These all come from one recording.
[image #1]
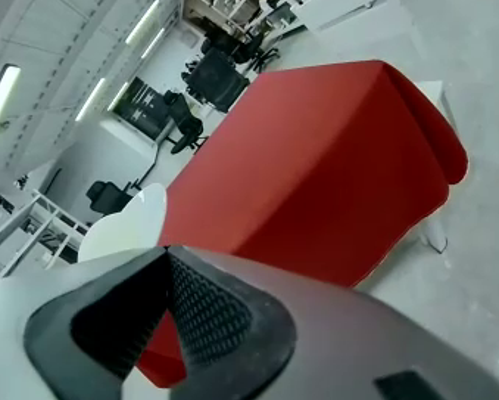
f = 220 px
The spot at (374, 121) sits 430 mm from the camera.
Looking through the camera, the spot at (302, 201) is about 413 mm away.
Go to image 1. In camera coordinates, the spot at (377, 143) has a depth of 451 mm.
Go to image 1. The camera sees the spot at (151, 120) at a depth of 5143 mm.
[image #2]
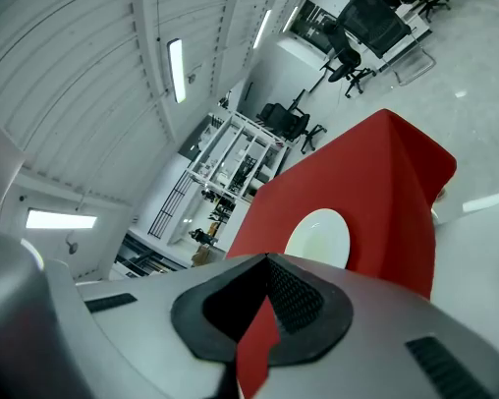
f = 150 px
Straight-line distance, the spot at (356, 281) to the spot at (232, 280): 69 mm.
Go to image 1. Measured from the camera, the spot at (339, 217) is 475 mm away.
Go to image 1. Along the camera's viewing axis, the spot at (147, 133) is 5311 mm out.
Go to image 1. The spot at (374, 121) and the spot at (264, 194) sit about 262 mm from each other.
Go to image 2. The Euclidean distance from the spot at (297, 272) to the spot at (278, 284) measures 24 mm.
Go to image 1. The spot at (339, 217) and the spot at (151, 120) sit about 5748 mm from each other.
